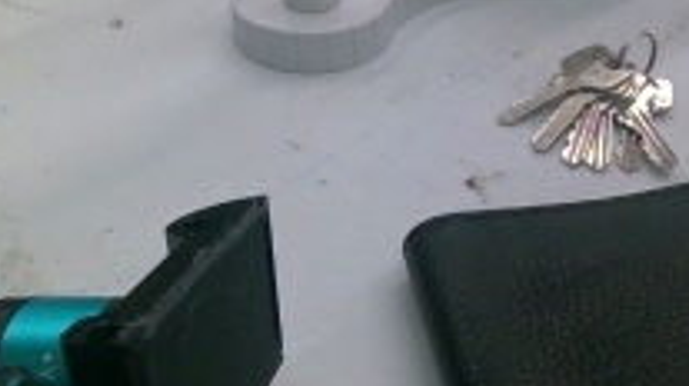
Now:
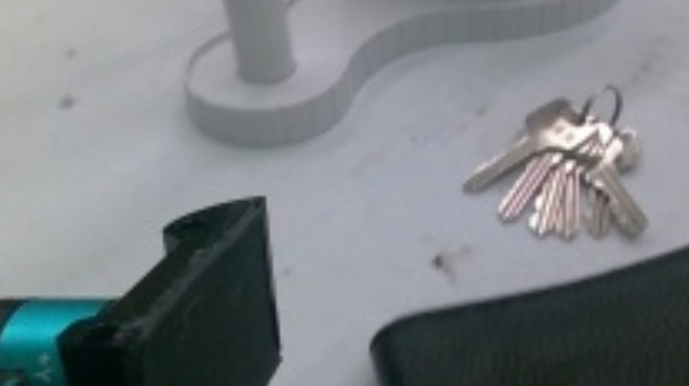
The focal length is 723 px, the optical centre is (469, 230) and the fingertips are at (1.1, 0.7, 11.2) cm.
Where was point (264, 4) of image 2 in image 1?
out of view
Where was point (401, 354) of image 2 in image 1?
[434, 248]
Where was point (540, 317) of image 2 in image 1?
[571, 227]
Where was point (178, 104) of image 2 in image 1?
[223, 30]
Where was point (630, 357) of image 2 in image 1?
[658, 267]
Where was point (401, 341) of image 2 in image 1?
[434, 237]
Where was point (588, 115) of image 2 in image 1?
[624, 59]
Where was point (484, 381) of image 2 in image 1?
[515, 276]
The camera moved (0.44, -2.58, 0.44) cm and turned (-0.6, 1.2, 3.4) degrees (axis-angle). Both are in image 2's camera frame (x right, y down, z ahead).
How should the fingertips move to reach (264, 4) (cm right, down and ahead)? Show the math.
Same point in image 1: out of view, so can't triangulate
Estimated depth ≈ 23.7 cm
Right of the camera = (x − centre x) × depth ÷ focal length = (264 − 469) × 23.7 ÷ 723 = -6.7 cm
Down from the camera = (y − centre y) × depth ÷ focal length = (4 − 230) × 23.7 ÷ 723 = -7.4 cm
From the fingertips = (right, down, depth) − fingertips = (-6.7, -7.4, 23.7) − (1.1, 0.7, 11.2) = (-7.8, -8.1, 12.5) cm
Between the fingers? no
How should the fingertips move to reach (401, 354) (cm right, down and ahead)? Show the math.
Same point in image 1: (434, 248)
Lens distortion: small
Corrected for the turn = (434, 248) rotated by (0.6, -1.2, -3.4) degrees = (420, 243)
Disparity in y = 243 − 354 = -111 px
Pixels from centre = 243 − 230 = 13 px
Depth = (focal length × move down − pixels from centre × move ahead) ÷ disparity = (723 × (-2.58) − 13 × 0.44) ÷ (-111) = (-1865.34 − 5.72) ÷ (-111) = -1871.06 ÷ (-111) = 16.9 cm
Right of the camera = (x − centre x) × depth ÷ focal length = (401 − 469) × 16.9 ÷ 723 = -1.6 cm
Down from the camera = (y − centre y) × depth ÷ focal length = (354 − 230) × 16.9 ÷ 723 = 2.9 cm
From the fingertips = (right, down, depth) − fingertips = (-1.6, 2.9, 16.9) − (1.1, 0.7, 11.2) = (-2.7, 2.2, 5.7) cm
Between the fingers? no
